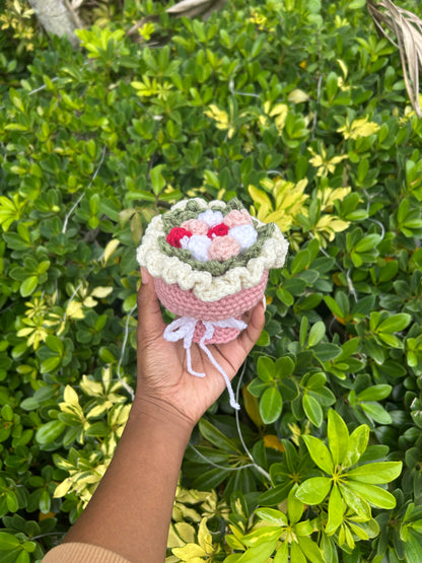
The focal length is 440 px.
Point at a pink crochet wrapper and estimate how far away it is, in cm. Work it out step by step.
Position in the image: (210, 308)
Endpoints: (162, 304), (261, 300)
Span in the image = √((261 - 162)² + (304 - 300)²) = 99 px
Real span ≈ 8.1 cm
Distance = focal length × real span / span in the image = 440 × 8.1 / 99 = 36.0 cm
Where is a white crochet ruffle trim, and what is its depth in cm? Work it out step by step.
Position in the image: (205, 278)
Endpoints: (137, 256), (280, 267)
Span in the image = √((280 - 137)² + (267 - 256)²) = 143 px
Real span ≈ 11.1 cm
Distance = focal length × real span / span in the image = 440 × 11.1 / 143 = 34.2 cm
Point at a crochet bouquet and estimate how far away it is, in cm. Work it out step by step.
Position in the image: (210, 271)
Endpoints: (202, 376), (214, 202)
Span in the image = √((214 - 202)² + (376 - 202)²) = 174 px
Real span ≈ 14.4 cm
Distance = focal length × real span / span in the image = 440 × 14.4 / 174 = 36.4 cm
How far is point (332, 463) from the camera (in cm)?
30.5
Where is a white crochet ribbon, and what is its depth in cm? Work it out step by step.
Position in the image: (188, 336)
Endpoints: (182, 317), (239, 407)
Span in the image = √((239 - 182)² + (407 - 317)²) = 107 px
Real span ≈ 9.5 cm
Distance = focal length × real span / span in the image = 440 × 9.5 / 107 = 39.1 cm
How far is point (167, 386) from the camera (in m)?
0.384
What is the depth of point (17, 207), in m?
0.507
